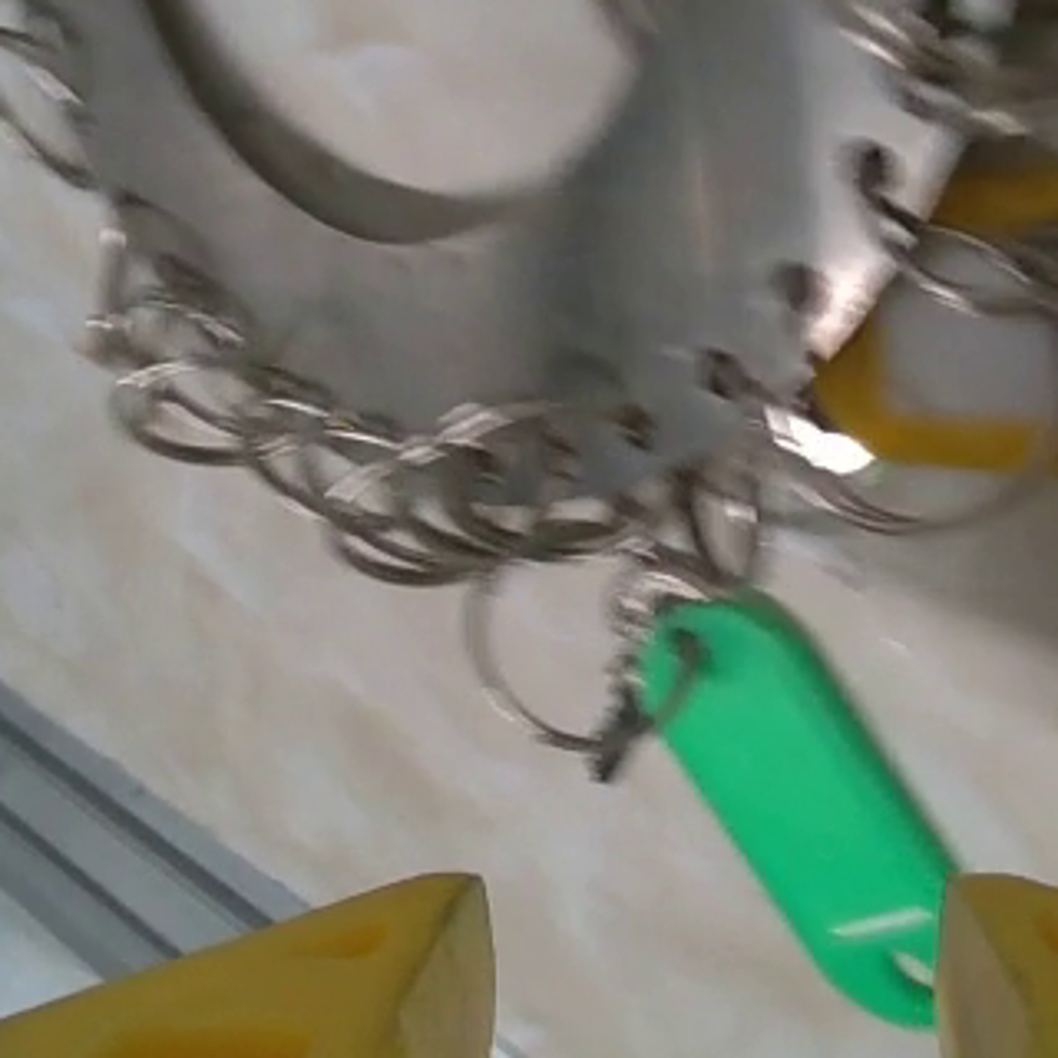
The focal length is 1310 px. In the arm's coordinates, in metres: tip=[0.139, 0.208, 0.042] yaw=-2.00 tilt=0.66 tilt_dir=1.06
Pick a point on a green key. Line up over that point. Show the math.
Green key: at (795, 805)
Where the gripper would land: (937, 722)
Gap right in the picture ~ -0.013 m
Gap up in the picture ~ -0.014 m
Picture right, in the arm's axes = (cos(yaw), sin(yaw)) = (cos(-2.00), sin(-2.00)) = (-0.416, -0.909)
Picture up, in the arm's axes = (-sin(yaw), cos(yaw)) = (0.909, -0.416)
Move = gap right * picture right + gap up * picture up = -0.013 * (-0.416, -0.909) + (-0.014) * (0.909, -0.416) = (-0.007, 0.018) m
Target = tip + move = (0.139, 0.208) + (-0.007, 0.018) = (0.132, 0.226) m
Length of the move = sqrt((-0.007)**2 + 0.018**2) = 0.019 m
Lined up before the move (within 0.02 m)? 0.019 < 0.02, so yes
